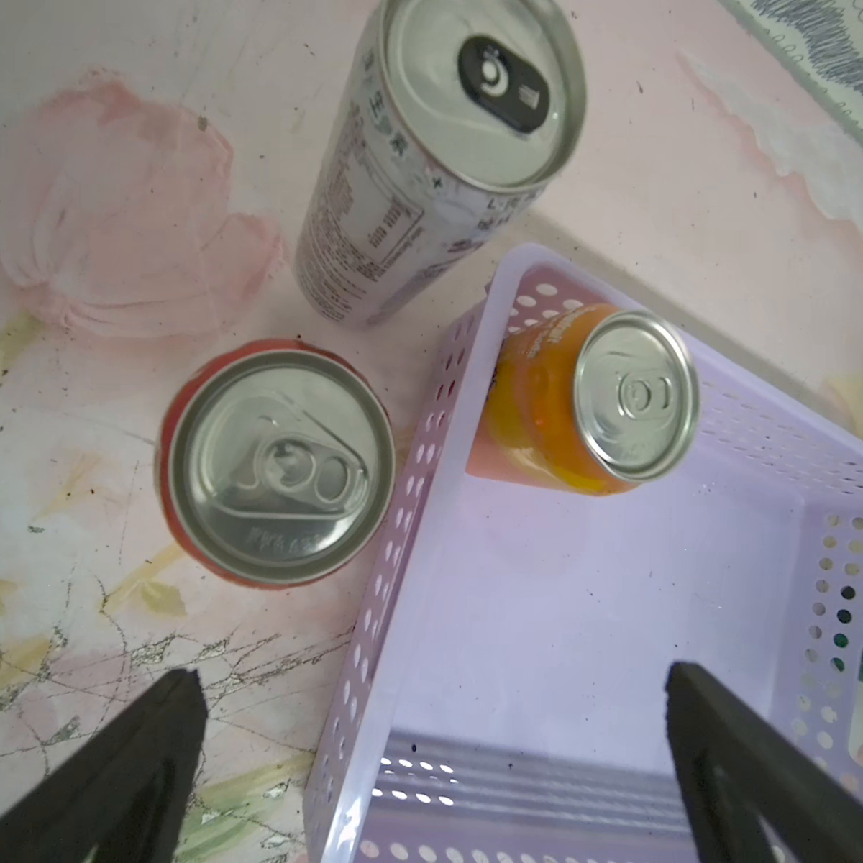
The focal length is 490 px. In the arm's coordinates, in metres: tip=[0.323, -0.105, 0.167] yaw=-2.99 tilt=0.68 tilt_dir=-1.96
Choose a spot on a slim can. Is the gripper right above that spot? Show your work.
Slim can: pixel (277, 441)
Spot straight below the gripper: (314, 563)
Offset right in the image ≈ -0.028 m
Offset up in the image ≈ 0.048 m
Image right, in the arm's axes = (cos(yaw), sin(yaw)) = (cos(-2.99), sin(-2.99)) = (-0.989, -0.151)
Image up, in the arm's axes = (-sin(yaw), cos(yaw)) = (0.151, -0.989)
Move = offset right · image right + offset up · image up = -0.028 · (-0.989, -0.151) + 0.048 · (0.151, -0.989) = (0.035, -0.043) m
Goal = tip + move = (0.323, -0.105) + (0.035, -0.043) = (0.358, -0.148) m
Length of the move = √(0.035² + (-0.043)²) = 0.055 m
Lined up (within 0.02 m)? 0.055 ≥ 0.02, so no
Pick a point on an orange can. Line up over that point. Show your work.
Orange can: pixel (593, 403)
Spot straight below the gripper: (314, 563)
Offset right in the image ≈ 0.070 m
Offset up in the image ≈ 0.061 m
Image right, in the arm's axes = (cos(yaw), sin(yaw)) = (cos(-2.99), sin(-2.99)) = (-0.989, -0.151)
Image up, in the arm's axes = (-sin(yaw), cos(yaw)) = (0.151, -0.989)
Move = offset right · image right + offset up · image up = 0.070 · (-0.989, -0.151) + 0.061 · (0.151, -0.989) = (-0.060, -0.071) m
Goal = tip + move = (0.323, -0.105) + (-0.060, -0.071) = (0.263, -0.176) m
Length of the move = √((-0.060)² + (-0.071)²) = 0.093 m
Lined up to begin with (within 0.02 m)? 0.093 ≥ 0.02, so no
